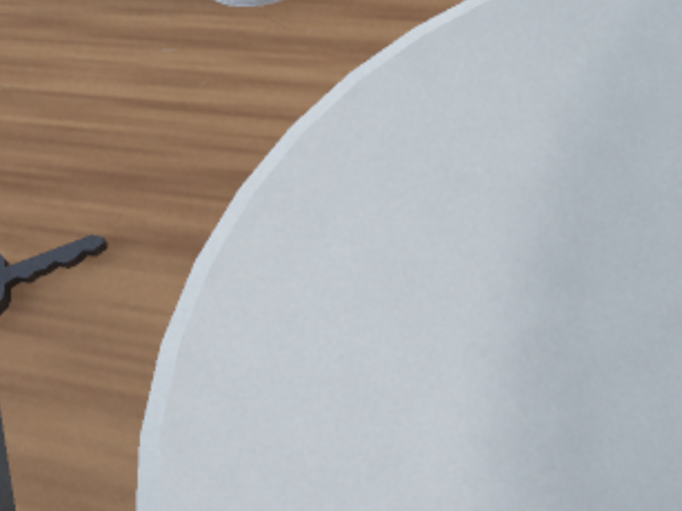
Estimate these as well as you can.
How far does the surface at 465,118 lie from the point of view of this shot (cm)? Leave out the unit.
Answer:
20.0
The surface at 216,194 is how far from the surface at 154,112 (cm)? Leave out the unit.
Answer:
4.3
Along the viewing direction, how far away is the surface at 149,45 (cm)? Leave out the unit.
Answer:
32.6
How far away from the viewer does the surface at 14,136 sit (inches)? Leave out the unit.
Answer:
12.5
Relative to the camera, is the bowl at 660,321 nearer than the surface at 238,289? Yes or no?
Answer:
No
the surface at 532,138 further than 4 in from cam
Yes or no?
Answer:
Yes
